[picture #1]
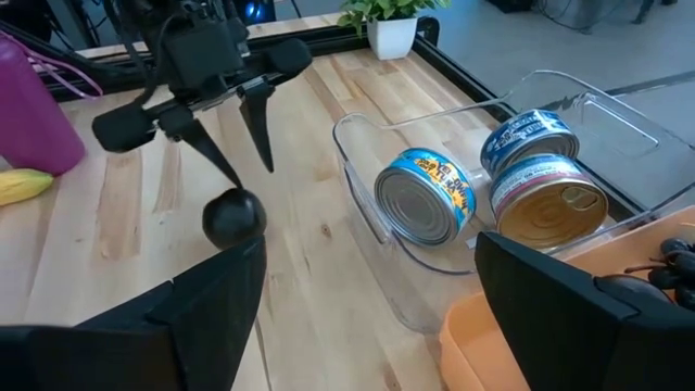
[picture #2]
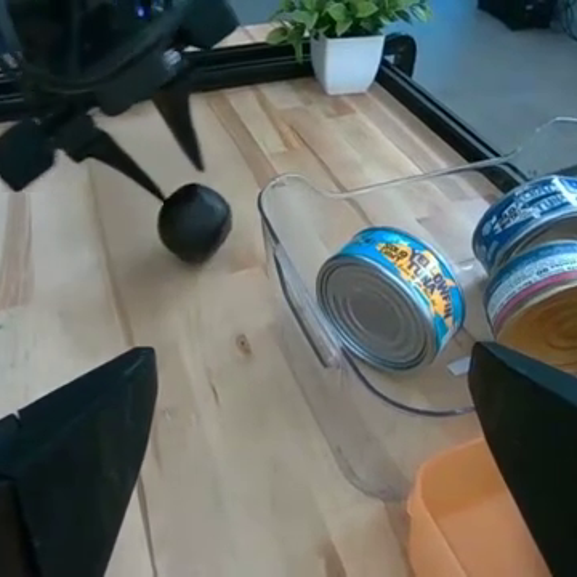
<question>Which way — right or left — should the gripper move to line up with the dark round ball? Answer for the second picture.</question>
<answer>left</answer>
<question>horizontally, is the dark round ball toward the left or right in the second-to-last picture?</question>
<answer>left</answer>
